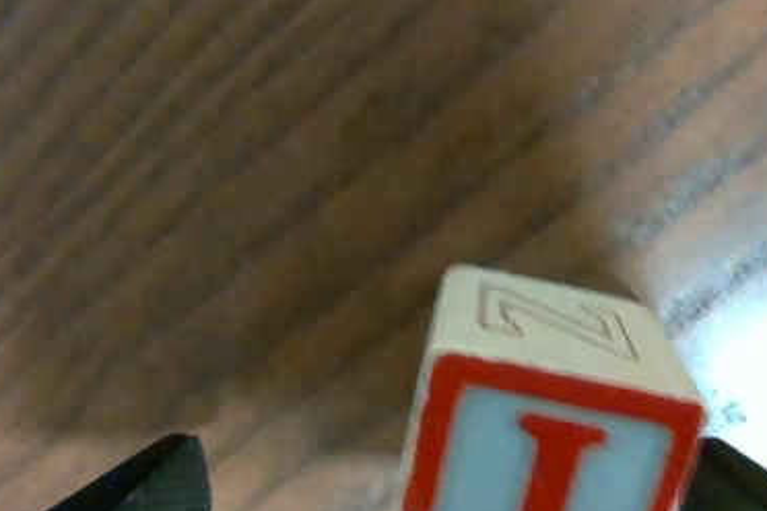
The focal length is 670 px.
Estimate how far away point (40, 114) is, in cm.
9.9
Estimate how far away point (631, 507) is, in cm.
7.0
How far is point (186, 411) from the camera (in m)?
0.11
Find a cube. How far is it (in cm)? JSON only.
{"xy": [559, 404], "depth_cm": 6.8}
